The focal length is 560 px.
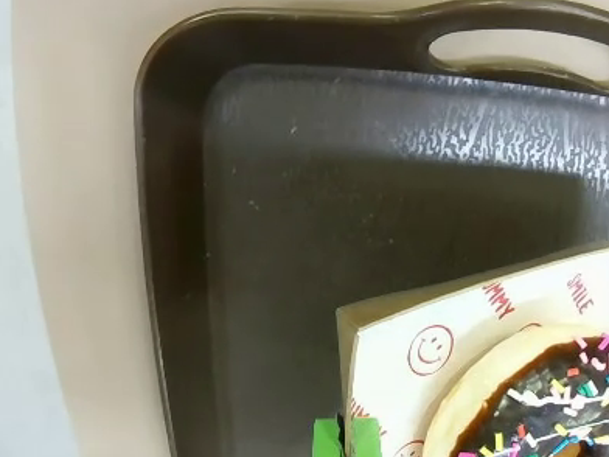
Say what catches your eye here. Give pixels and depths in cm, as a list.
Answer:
- printed paper liner (417, 344): 15.2 cm
- glossy-iced sprinkled donut (555, 431): 15.2 cm
- dark tray (341, 204): 23.2 cm

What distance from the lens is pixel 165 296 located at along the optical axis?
0.797 feet

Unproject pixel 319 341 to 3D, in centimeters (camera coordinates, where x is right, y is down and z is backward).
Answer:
(0.6, 5.2, -25.7)

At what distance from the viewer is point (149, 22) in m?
0.213

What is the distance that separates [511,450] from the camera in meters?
0.151

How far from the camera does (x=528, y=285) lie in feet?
0.517

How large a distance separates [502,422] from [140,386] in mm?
193

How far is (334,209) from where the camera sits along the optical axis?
0.233 metres

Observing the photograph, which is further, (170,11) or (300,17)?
(170,11)

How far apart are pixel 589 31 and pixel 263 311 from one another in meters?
0.178

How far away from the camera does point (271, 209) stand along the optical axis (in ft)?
0.770

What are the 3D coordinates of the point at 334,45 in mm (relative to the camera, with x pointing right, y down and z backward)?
(10, -66, -197)

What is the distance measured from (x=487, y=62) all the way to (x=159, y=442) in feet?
0.826

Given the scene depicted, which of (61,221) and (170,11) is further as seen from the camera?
(61,221)

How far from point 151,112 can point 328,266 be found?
0.098 m

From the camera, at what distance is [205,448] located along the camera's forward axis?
0.925 feet

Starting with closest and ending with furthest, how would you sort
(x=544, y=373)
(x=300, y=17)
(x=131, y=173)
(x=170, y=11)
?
(x=544, y=373) < (x=300, y=17) < (x=170, y=11) < (x=131, y=173)

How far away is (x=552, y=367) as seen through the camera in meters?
0.151
